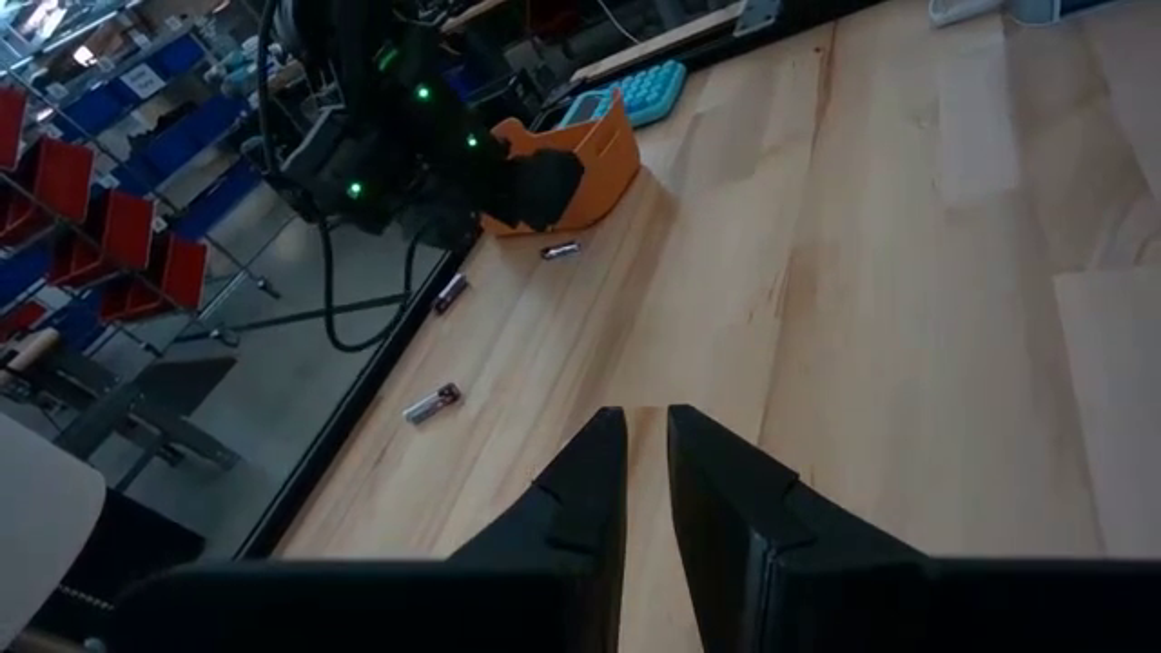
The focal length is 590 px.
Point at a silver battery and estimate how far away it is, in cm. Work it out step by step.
Position in the image: (445, 396)
Opposite edges: (407, 419), (458, 388)
Size in the image = sqrt((458 - 407)^2 + (419 - 388)^2) = 60 px
Actual size: about 5.2 cm
Depth = focal length * actual size / size in the image = 590 * 5.2 / 60 = 51.1 cm
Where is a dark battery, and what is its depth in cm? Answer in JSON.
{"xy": [458, 283], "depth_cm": 62.8}
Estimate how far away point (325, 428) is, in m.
0.54
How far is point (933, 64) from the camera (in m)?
0.48
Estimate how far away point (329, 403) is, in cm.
243.1
